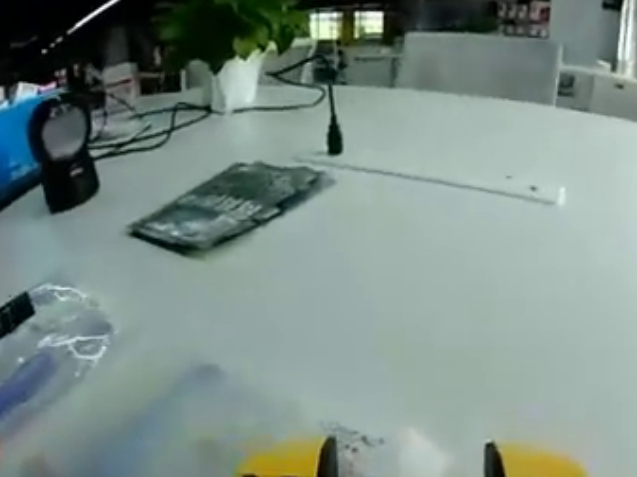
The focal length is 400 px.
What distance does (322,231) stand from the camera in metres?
0.303

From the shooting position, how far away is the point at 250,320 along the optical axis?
218 mm

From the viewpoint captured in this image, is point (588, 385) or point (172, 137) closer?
point (588, 385)

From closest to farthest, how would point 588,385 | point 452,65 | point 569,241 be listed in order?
1. point 588,385
2. point 569,241
3. point 452,65

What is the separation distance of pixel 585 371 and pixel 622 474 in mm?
59

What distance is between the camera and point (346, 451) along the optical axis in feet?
0.454

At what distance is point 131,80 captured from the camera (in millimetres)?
1261

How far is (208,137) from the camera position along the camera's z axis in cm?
63.7

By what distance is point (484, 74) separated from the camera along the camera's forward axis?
0.909m

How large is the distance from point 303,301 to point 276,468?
0.146 meters

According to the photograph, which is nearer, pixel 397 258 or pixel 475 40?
pixel 397 258

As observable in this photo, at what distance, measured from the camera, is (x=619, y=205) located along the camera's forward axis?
293mm

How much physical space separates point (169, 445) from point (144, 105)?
1.344m

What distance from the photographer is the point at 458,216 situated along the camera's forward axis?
0.300 metres

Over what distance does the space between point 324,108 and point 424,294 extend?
595mm

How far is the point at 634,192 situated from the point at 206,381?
0.417m

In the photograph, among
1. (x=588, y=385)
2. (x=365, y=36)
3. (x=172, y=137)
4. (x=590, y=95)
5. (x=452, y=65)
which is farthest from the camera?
(x=365, y=36)

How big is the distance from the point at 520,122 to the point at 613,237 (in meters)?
0.414

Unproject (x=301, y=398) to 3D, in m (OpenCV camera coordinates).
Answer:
(-0.010, 0.069, 0.166)

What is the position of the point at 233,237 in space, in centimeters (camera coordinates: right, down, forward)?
(-6.7, -0.1, 31.0)

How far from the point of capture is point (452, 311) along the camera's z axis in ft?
0.667

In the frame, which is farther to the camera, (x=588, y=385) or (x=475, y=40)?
(x=475, y=40)

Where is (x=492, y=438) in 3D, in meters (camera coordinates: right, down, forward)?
(0.064, 0.079, 0.132)
